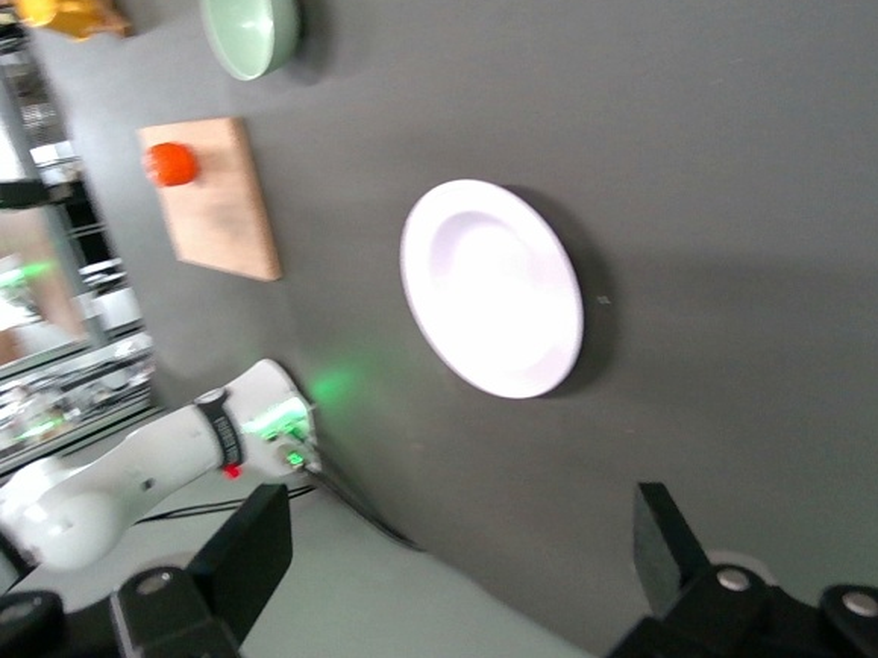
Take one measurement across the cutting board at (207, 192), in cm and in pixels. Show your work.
Real size ≈ 24.0 cm
Edge pixels: (189, 122), (228, 272)
Size in pixels = sqrt((228 - 189)^2 + (272 - 122)^2) = 155 px
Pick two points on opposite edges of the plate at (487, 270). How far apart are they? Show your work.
Real size ≈ 21.5 cm
Edge pixels: (440, 185), (543, 391)
Size in pixels = sqrt((543 - 440)^2 + (391 - 185)^2) = 230 px
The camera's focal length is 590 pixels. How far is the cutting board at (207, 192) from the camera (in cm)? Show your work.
Distance = focal length * real size / size in pixels = 590 * 24.0 / 155 = 91.4 cm
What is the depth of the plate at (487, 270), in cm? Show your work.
Distance = focal length * real size / size in pixels = 590 * 21.5 / 230 = 55.2 cm
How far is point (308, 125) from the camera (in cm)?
70.5
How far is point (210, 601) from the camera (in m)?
0.113
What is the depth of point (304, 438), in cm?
98.2
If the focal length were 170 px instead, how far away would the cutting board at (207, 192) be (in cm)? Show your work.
Distance = focal length * real size / size in pixels = 170 * 24.0 / 155 = 26.3 cm
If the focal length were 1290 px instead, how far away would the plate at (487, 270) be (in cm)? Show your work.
Distance = focal length * real size / size in pixels = 1290 * 21.5 / 230 = 120.6 cm
